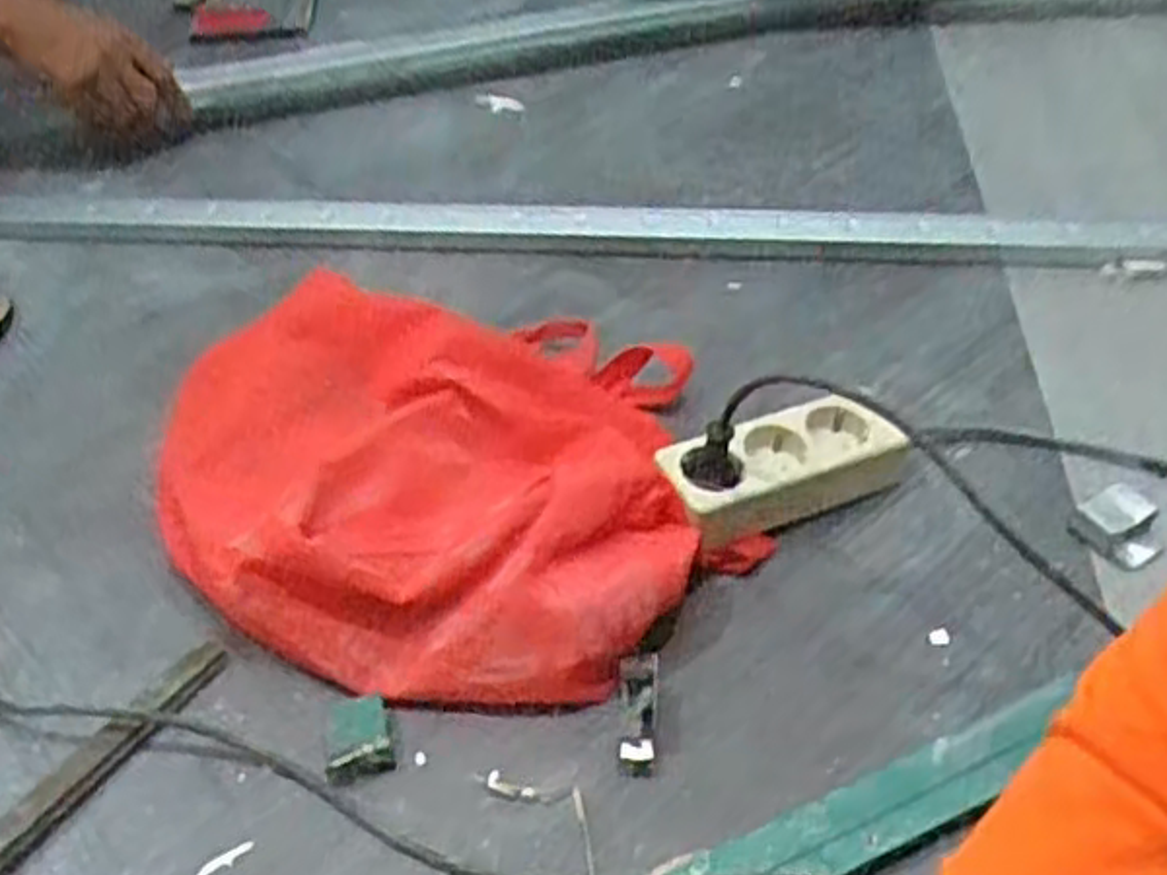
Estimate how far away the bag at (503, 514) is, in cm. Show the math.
Opposite edges: (162, 433), (770, 556)
Real size ≈ 37.9 cm
Size in pixels = √((770 - 162)² + (556 - 433)²) = 620 px
Focal length ≈ 1160 px
Distance from the camera = focal length · real size / size in pixels = 1160 · 37.9 / 620 = 70.9 cm
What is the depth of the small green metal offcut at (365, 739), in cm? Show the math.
Opposite edges: (360, 696), (360, 777)
Real size ≈ 4.4 cm
Size in pixels = 777 - 696 = 81 px
Distance from the camera = focal length · real size / size in pixels = 1160 · 4.4 / 81 = 63.0 cm
